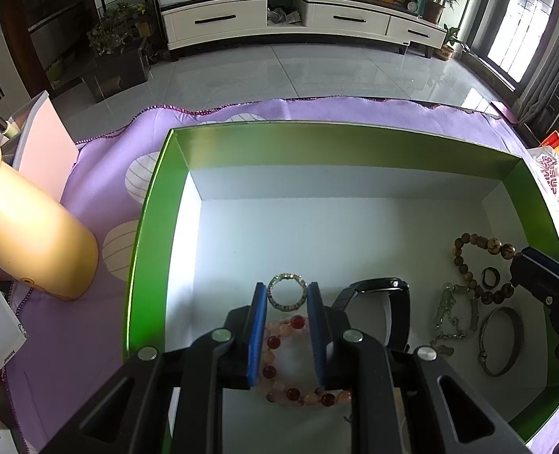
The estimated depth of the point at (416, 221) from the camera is 175 millimeters.
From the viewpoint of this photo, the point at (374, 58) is 1243 millimeters away.
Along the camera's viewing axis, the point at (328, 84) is 1026 millimeters out.
